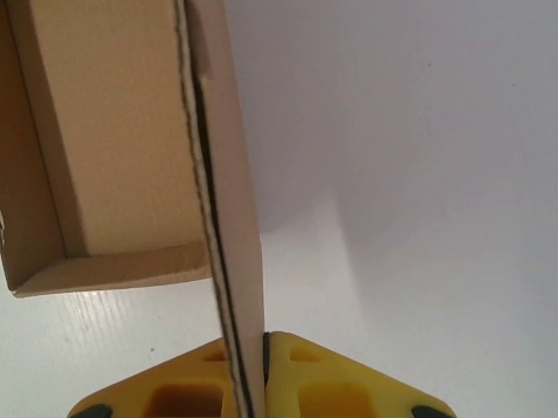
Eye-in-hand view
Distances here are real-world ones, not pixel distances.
How far is it from the point at (445, 4) over to the point at (172, 266)? Tell me briefly. -> Best guess: 17.3 centimetres.
the point at (399, 412) further than 4 centimetres from cam -> yes
From where this photo was taken, how far away is the point at (514, 125)? Tell me briefly. -> It's roughly 21.5 centimetres from the lens.
Where along the depth axis is the point at (116, 218), counting from the camera? Tell me briefly. -> Estimated at 22.9 centimetres.
Tell me how far into the scene the point at (156, 88) sits, measured from the camera. Tell me briefly. -> Its depth is about 21.4 centimetres.
How much distance separates the camera from the point at (363, 68)? Tell me briefly. -> Looks like 21.3 centimetres.
Depth of the point at (445, 4) from the viewer? Tell me briefly. -> Approximately 20.6 centimetres.
